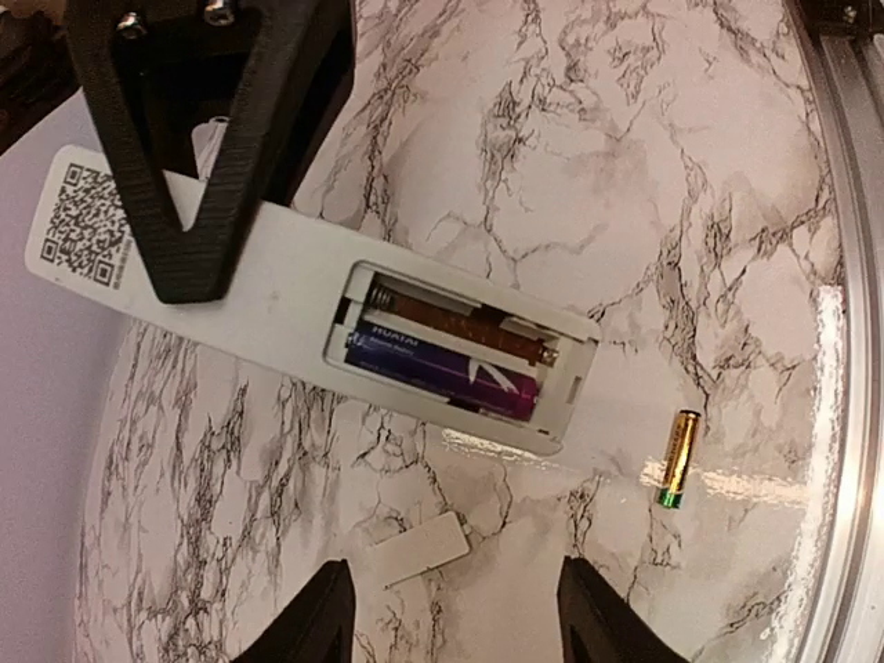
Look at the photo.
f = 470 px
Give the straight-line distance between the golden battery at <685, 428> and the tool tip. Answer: It measures 0.133 m.
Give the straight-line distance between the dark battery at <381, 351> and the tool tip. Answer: It measures 0.054 m.
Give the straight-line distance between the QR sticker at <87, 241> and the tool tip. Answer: It measures 0.118 m.
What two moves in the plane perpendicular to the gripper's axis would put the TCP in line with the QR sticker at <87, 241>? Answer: It's 0.089 m left and 0.073 m up in the gripper's frame.
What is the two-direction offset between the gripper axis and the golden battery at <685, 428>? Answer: Go 0.099 m right and 0.021 m down.
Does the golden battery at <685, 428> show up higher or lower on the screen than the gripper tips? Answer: In the photo, the golden battery at <685, 428> appears higher than the gripper tips.
